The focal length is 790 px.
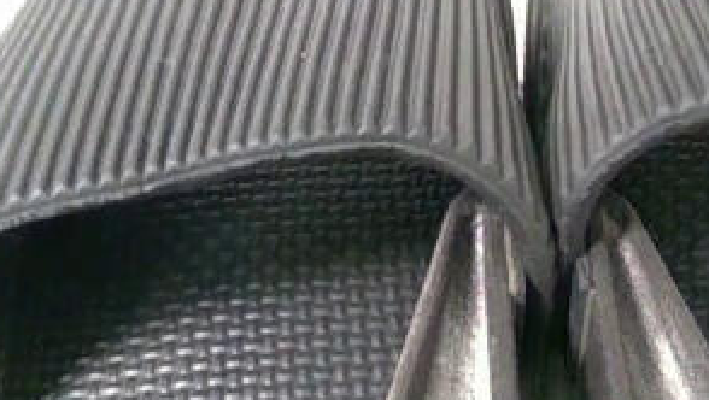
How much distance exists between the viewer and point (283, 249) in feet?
0.447

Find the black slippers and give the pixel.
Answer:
[198, 128]

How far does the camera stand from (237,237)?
13.9cm

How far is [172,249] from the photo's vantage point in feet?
0.461

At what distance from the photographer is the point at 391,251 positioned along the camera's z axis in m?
0.132

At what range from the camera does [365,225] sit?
0.444 feet

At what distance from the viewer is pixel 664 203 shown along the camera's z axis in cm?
12.4

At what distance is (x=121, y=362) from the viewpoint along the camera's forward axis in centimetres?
12.9
